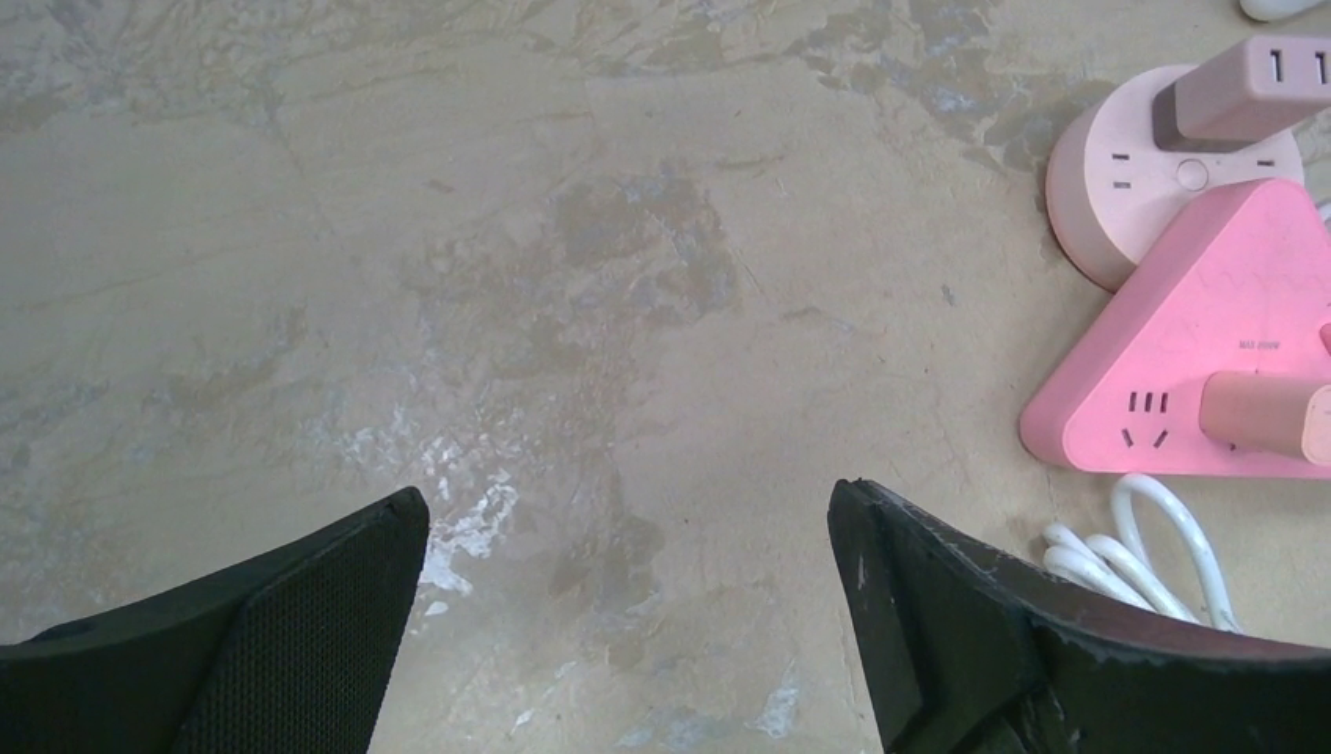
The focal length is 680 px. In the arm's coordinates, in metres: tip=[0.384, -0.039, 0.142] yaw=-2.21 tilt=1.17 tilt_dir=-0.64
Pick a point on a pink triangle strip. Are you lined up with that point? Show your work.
Pink triangle strip: at (1209, 346)
Going straight down, the gripper lands at: (647, 548)
Error right in the picture: about 0.215 m
Error up in the picture: about 0.073 m
Picture right, in the arm's axes = (cos(yaw), sin(yaw)) = (cos(-2.21), sin(-2.21)) = (-0.597, -0.803)
Picture up, in the arm's axes = (-sin(yaw), cos(yaw)) = (0.803, -0.597)
Move = error right * picture right + error up * picture up = 0.215 * (-0.597, -0.803) + 0.073 * (0.803, -0.597) = (-0.070, -0.216) m
New position = tip + move = (0.384, -0.039) + (-0.070, -0.216) = (0.314, -0.255) m
Distance to move = sqrt((-0.070)^2 + (-0.216)^2) = 0.227 m
Lined up (within 0.02 m)? 0.227 >= 0.02, so no
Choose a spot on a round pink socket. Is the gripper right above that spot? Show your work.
Round pink socket: at (1130, 189)
Going straight down, the gripper lands at: (647, 548)
Error right in the picture: about 0.206 m
Error up in the picture: about 0.149 m
Picture right, in the arm's axes = (cos(yaw), sin(yaw)) = (cos(-2.21), sin(-2.21)) = (-0.597, -0.803)
Picture up, in the arm's axes = (-sin(yaw), cos(yaw)) = (0.803, -0.597)
Move = error right * picture right + error up * picture up = 0.206 * (-0.597, -0.803) + 0.149 * (0.803, -0.597) = (-0.003, -0.254) m
New position = tip + move = (0.384, -0.039) + (-0.003, -0.254) = (0.381, -0.293) m
Distance to move = sqrt((-0.003)^2 + (-0.254)^2) = 0.254 m
Lined up (within 0.02 m)? 0.254 >= 0.02, so no
